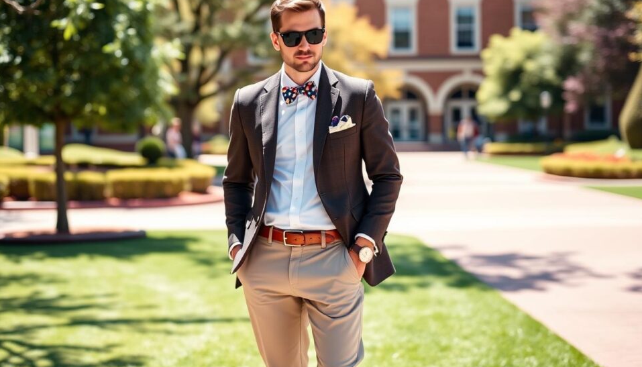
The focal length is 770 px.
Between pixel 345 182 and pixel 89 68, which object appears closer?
pixel 345 182

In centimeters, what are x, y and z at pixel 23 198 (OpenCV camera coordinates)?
(-690, 34, 1792)

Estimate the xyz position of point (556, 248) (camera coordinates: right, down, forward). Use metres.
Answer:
(3.35, 0.93, 10.98)

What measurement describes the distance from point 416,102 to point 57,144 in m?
38.1

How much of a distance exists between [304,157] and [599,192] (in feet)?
57.9

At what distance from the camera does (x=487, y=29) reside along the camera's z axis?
155ft

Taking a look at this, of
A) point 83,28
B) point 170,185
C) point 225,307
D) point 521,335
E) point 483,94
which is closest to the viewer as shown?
point 521,335

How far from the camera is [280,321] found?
3439mm

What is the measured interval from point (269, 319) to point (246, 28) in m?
23.7

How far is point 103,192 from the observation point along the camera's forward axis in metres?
18.2

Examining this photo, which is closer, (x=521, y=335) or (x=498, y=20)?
(x=521, y=335)

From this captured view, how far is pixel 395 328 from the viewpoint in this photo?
265 inches

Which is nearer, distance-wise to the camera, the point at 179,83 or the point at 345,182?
the point at 345,182

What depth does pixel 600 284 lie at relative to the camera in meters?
8.40

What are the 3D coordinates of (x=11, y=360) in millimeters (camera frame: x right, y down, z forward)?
(-2303, 1316, 5742)

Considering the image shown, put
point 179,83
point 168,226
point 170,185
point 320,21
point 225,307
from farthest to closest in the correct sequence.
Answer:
1. point 179,83
2. point 170,185
3. point 168,226
4. point 225,307
5. point 320,21

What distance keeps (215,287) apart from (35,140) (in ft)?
87.9

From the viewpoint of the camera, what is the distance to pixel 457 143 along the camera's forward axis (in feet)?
154

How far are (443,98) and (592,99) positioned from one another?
1355 centimetres

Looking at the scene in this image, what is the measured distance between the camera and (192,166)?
21105 mm

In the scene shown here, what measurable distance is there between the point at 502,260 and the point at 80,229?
23.2 feet

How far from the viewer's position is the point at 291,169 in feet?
11.0

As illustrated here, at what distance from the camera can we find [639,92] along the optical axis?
24.9 m
